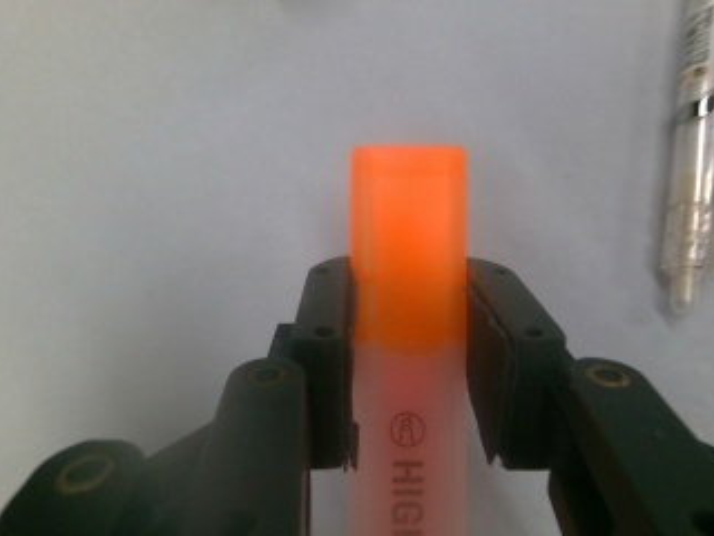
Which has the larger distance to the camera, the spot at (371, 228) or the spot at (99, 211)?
spot at (99, 211)
